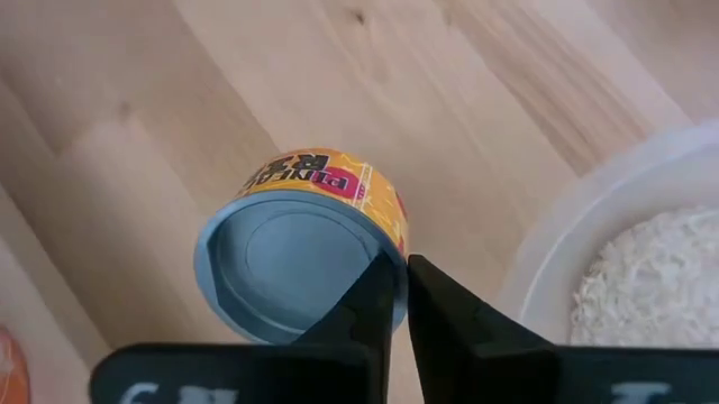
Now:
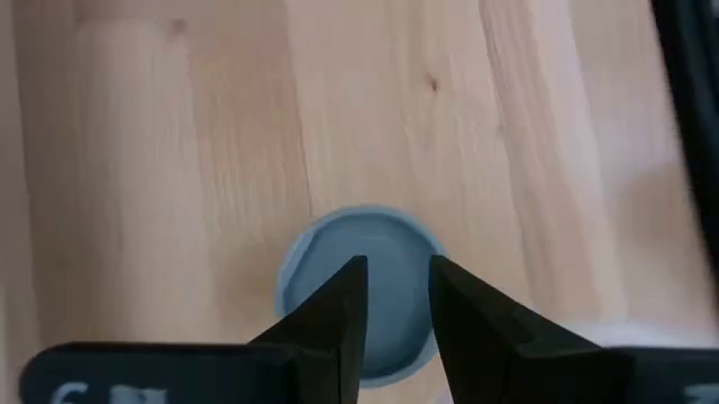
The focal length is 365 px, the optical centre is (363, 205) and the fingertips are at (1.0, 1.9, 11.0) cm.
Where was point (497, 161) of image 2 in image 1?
[461, 52]
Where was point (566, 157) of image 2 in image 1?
[534, 4]
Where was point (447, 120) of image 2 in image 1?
[390, 42]
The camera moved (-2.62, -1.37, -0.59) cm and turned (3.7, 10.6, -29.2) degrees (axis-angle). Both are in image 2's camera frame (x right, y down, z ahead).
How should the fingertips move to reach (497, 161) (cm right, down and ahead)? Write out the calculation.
Same point in image 1: (461, 52)
Lens distortion: small
Without the rotation = (461, 52) rotated by (-3.7, -10.6, 29.2) degrees = (444, 131)
Parallax in x = 444 - 497 = -53 px
Pixels from centre = 444 - 363 = 81 px
Depth = (focal length * move right - pixels from centre * move ahead) / parallax = (365 * (-2.62) - 81 * (-0.59)) / (-53) = (-956.3 - (-47.79)) / (-53) = -908.51 / (-53) = 17.1 cm
Right of the camera = (x - centre x) * depth / focal length = (497 - 363) * 17.1 / 365 = 6.3 cm
Down from the camera = (y - centre y) * depth / focal length = (161 - 205) * 17.1 / 365 = -2.1 cm
From the fingertips = (right, down, depth) - fingertips = (6.3, -2.1, 17.1) - (1.0, 1.9, 11.0) = (5.3, -4.0, 6.1) cm
Would closing now pinch that exact spot? no
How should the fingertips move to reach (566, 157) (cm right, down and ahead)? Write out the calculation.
Same point in image 1: (534, 4)
Lens distortion: small
Without the rotation = (534, 4) rotated by (-3.7, -10.6, 29.2) degrees = (518, 128)
Parallax in x = 518 - 566 = -48 px
Pixels from centre = 518 - 363 = 155 px
Depth = (focal length * move right - pixels from centre * move ahead) / parallax = (365 * (-2.62) - 155 * (-0.59)) / (-48) = (-956.3 - (-91.45)) / (-48) = -864.85 / (-48) = 18.0 cm
Right of the camera = (x - centre x) * depth / focal length = (566 - 363) * 18.0 / 365 = 10.0 cm
Down from the camera = (y - centre y) * depth / focal length = (157 - 205) * 18.0 / 365 = -2.4 cm
From the fingertips = (right, down, depth) - fingertips = (10.0, -2.4, 18.0) - (1.0, 1.9, 11.0) = (9.0, -4.3, 7.0) cm
Would closing now pinch that exact spot? no
